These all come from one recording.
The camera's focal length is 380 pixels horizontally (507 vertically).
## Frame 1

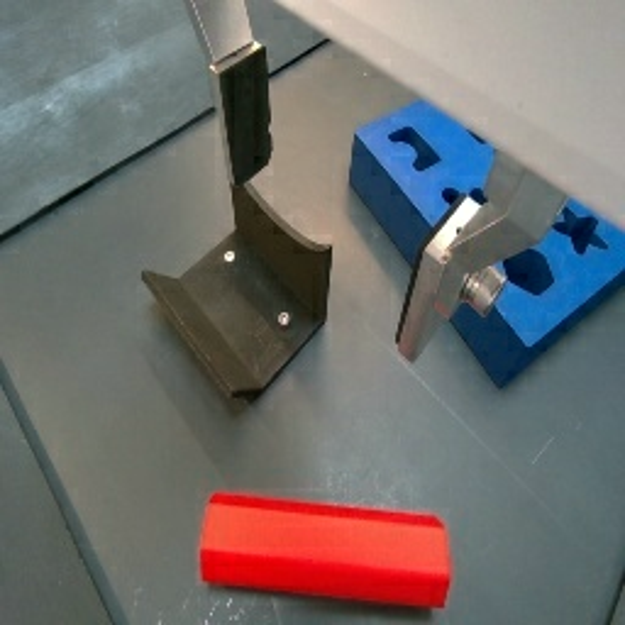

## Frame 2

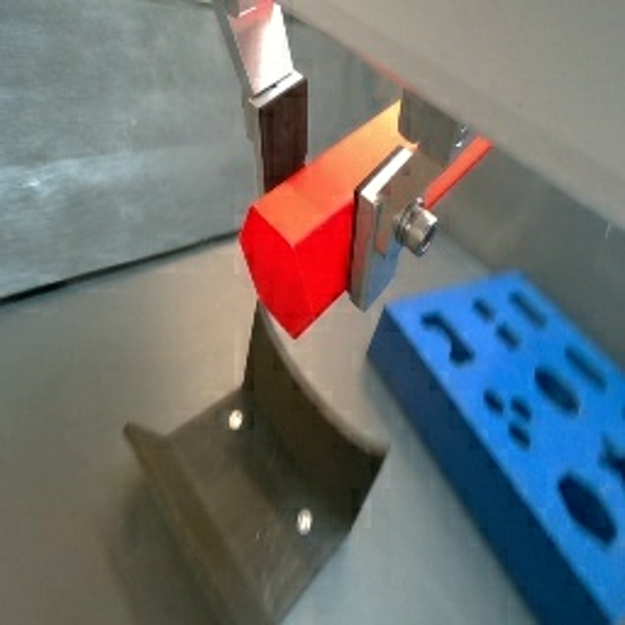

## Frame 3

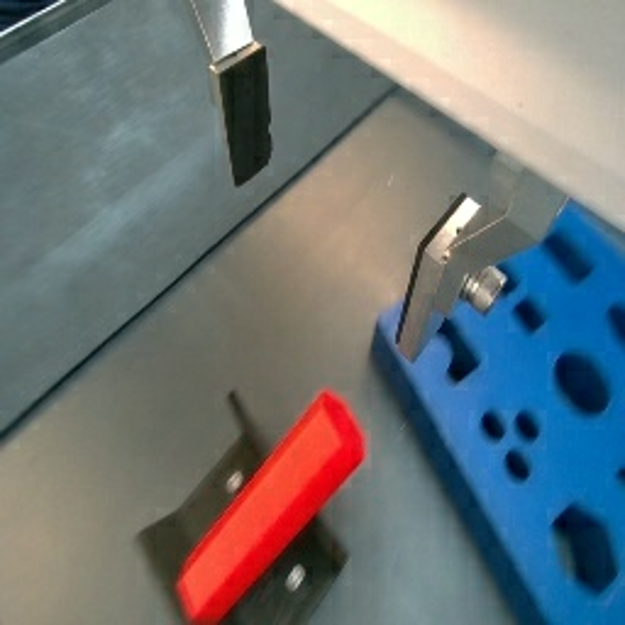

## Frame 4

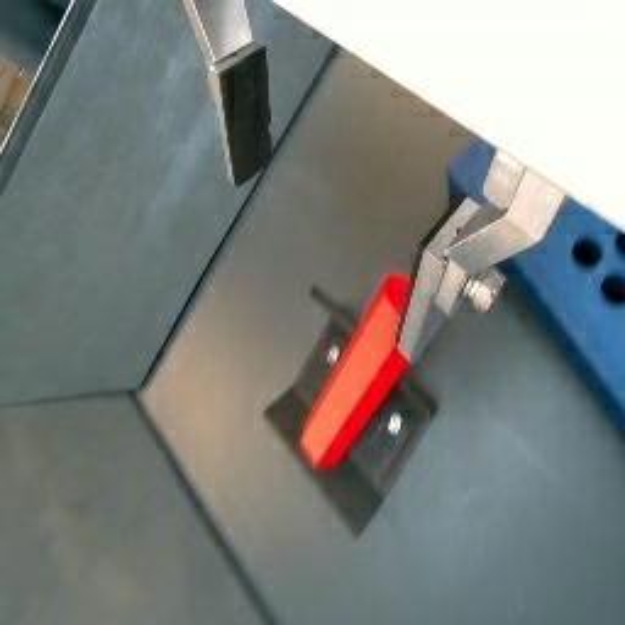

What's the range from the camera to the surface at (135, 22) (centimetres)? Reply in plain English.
The z-distance from the camera to the surface at (135, 22) is 38.1 centimetres.

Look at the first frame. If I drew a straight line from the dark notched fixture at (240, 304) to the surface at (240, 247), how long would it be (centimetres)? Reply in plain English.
Going straight from the dark notched fixture at (240, 304) to the surface at (240, 247) covers 5.1 centimetres.

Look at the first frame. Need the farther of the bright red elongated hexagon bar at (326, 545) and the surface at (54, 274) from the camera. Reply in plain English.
Between the bright red elongated hexagon bar at (326, 545) and the surface at (54, 274), the more distant from the lens is the surface at (54, 274).

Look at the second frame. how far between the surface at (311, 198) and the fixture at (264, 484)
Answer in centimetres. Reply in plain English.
The surface at (311, 198) and the fixture at (264, 484) are 18.7 centimetres apart.

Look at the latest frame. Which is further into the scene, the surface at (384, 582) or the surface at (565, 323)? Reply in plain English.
Between the surface at (565, 323) and the surface at (384, 582), the one that lies farther from the camera is the surface at (384, 582).

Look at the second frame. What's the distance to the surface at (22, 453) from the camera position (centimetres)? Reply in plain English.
The image puts the surface at (22, 453) at a depth of 24.3 centimetres.

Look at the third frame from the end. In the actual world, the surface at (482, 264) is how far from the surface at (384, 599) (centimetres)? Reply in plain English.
The 3D distance between the surface at (482, 264) and the surface at (384, 599) comes to 43.8 centimetres.

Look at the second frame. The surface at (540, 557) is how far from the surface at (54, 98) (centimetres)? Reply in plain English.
The segment joining the surface at (54, 98) and the surface at (540, 557) has a length of 47.9 centimetres.

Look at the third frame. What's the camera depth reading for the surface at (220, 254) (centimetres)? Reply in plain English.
The surface at (220, 254) appears at a camera distance of 42.8 centimetres.

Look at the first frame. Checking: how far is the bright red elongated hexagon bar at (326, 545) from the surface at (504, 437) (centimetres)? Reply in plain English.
Between the bright red elongated hexagon bar at (326, 545) and the surface at (504, 437), the distance is 16.6 centimetres.

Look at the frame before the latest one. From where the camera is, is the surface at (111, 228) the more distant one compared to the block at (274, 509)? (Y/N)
Y

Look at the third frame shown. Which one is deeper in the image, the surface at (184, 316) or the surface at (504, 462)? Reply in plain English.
Of the surface at (504, 462) and the surface at (184, 316), the more distant from the viewpoint is the surface at (184, 316).

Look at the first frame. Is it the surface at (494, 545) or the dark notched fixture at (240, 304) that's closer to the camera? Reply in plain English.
Of the surface at (494, 545) and the dark notched fixture at (240, 304), the one in front from the camera's view is the surface at (494, 545).

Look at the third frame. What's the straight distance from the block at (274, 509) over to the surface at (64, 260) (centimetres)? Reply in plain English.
The straight-line distance between the block at (274, 509) and the surface at (64, 260) is 27.8 centimetres.

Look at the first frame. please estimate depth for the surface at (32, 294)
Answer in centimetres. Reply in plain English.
As far as I can tell, the surface at (32, 294) is 35.1 centimetres from the camera.

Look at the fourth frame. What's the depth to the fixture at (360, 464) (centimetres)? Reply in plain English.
The image puts the fixture at (360, 464) at a depth of 35.5 centimetres.

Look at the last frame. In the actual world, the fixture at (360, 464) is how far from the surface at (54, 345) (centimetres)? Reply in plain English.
Going straight from the fixture at (360, 464) to the surface at (54, 345) covers 36.0 centimetres.

